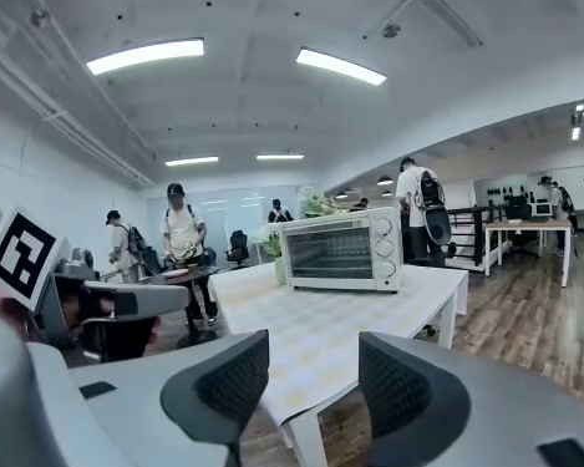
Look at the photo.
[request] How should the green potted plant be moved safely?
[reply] Hold it by its pot and keep it upright so the leaves aren't damaged.
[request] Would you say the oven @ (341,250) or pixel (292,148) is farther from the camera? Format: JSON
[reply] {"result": "pixel (292,148)"}
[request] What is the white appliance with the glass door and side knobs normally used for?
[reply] toasting or baking food
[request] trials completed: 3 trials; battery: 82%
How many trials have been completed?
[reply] 3 trials
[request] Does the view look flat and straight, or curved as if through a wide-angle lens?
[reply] curved, like a wide-angle lens
